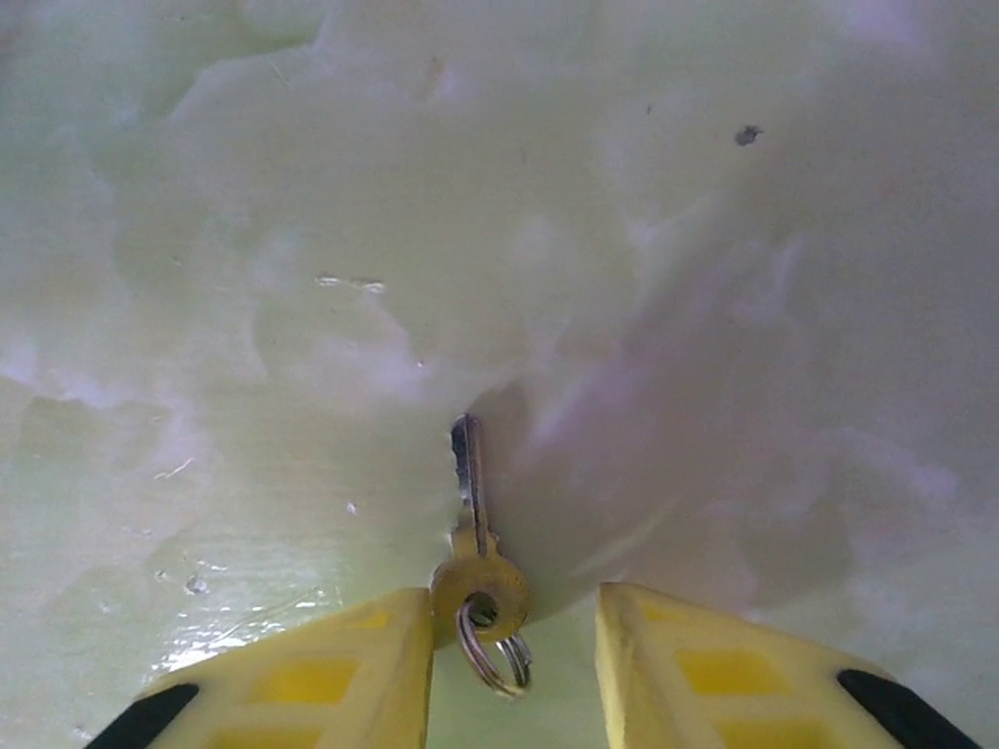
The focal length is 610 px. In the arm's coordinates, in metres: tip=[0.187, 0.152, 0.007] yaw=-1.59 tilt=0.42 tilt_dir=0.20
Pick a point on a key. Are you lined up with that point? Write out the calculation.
Key: pixel (479, 576)
Where the gripper would land: (515, 613)
Error right in the picture ~ -0.004 m
Error up in the picture ~ 0.007 m
Picture right, in the arm's axes = (cos(yaw), sin(yaw)) = (cos(-1.59), sin(-1.59)) = (-0.019, -1.000)
Picture up, in the arm's axes = (-sin(yaw), cos(yaw)) = (1.000, -0.019)
Move = error right * picture right + error up * picture up = -0.004 * (-0.019, -1.000) + 0.007 * (1.000, -0.019) = (0.007, 0.004) m
Target = tip + move = (0.187, 0.152) + (0.007, 0.004) = (0.194, 0.156) m
Length of the move = sqrt(0.007**2 + 0.004**2) = 0.008 m
Lined up (within 0.02 m)? 0.008 < 0.02, so yes
